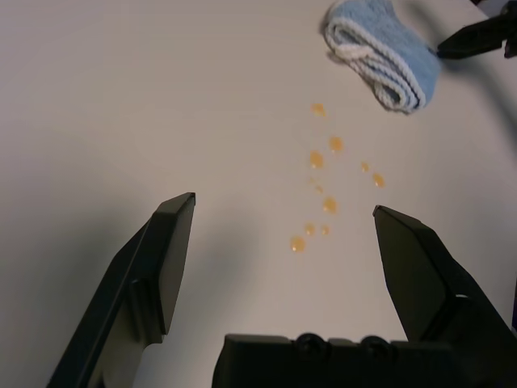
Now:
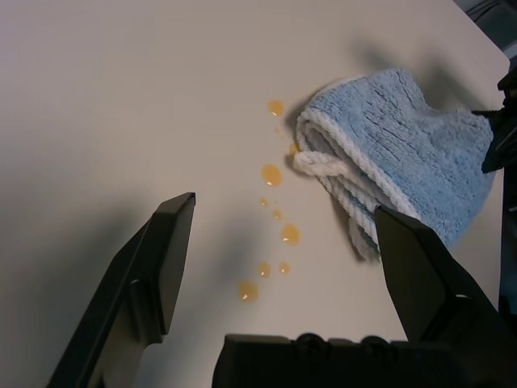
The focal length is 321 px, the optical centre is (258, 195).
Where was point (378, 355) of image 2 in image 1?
on the gripper
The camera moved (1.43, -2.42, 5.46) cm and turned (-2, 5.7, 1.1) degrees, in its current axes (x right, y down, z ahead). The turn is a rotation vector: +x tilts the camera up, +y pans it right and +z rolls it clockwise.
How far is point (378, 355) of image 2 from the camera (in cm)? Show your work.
Same point in image 1: it moves with the camera, so can't triangulate
Estimated depth ≈ 5.8 cm
